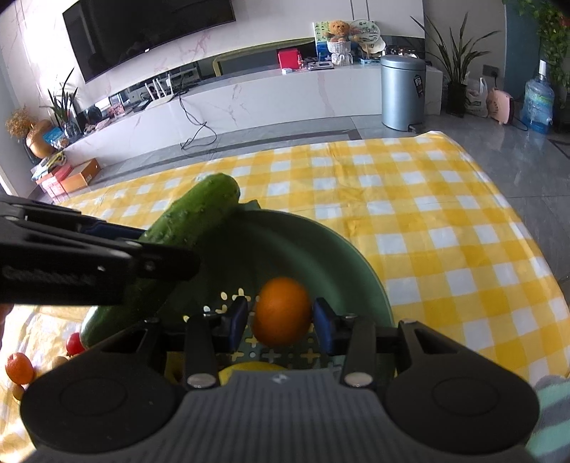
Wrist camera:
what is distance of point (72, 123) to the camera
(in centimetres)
Roughly 156.0 cm.
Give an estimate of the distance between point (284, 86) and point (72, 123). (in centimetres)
Best guess: 177.8 cm.
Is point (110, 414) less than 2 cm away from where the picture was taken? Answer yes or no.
no
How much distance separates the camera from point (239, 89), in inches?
Roughly 53.4 in from the viewpoint.
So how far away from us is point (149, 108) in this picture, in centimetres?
142.3 cm, roughly.
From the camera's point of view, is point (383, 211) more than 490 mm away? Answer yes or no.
no
